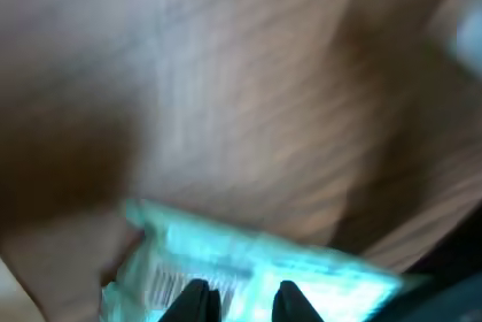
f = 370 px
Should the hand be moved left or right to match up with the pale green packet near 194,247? left
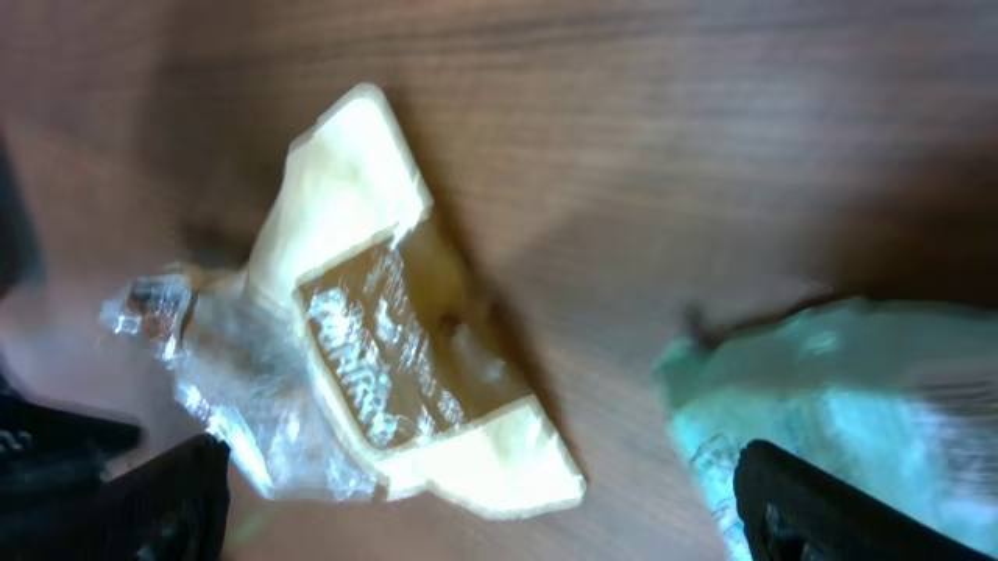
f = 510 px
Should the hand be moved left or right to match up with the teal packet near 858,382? right
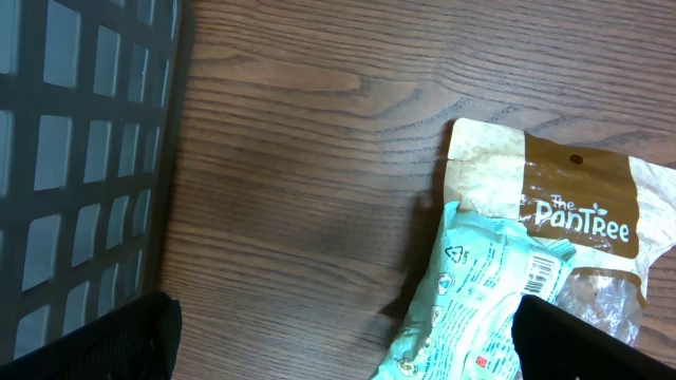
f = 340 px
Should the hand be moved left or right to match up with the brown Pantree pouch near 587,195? right
